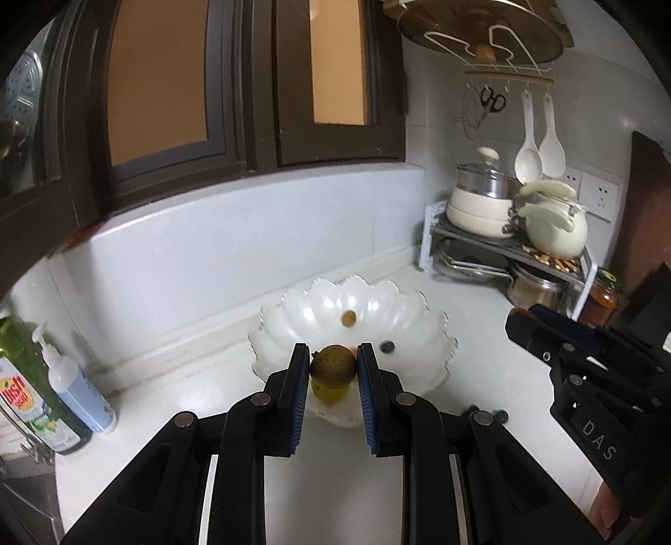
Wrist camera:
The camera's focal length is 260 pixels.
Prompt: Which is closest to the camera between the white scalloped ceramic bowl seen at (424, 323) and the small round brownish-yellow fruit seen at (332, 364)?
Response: small round brownish-yellow fruit

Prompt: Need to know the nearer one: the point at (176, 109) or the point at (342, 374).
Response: point at (342, 374)

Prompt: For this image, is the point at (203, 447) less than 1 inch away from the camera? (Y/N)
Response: N.

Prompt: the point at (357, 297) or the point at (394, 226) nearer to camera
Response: point at (357, 297)

